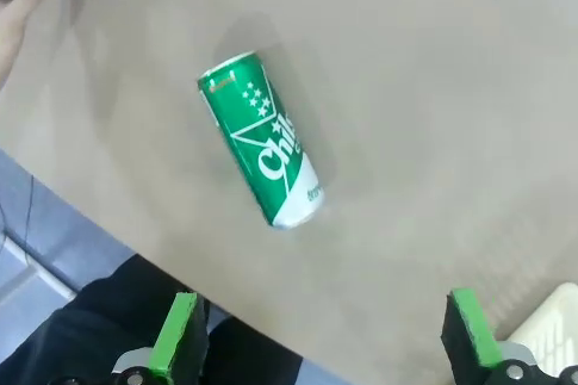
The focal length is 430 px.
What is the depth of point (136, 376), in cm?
9.4
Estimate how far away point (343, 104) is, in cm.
33.0
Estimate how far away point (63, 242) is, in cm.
164.1
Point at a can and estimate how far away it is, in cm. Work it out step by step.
Pixel: (249, 113)
Edges: (223, 62), (304, 220)
Size in pixels = √((304 − 223)² + (220 − 62)²) = 178 px
True size ≈ 13.0 cm
Distance from the camera = focal length × true size ÷ size in pixels = 430 × 13.0 ÷ 178 = 31.4 cm
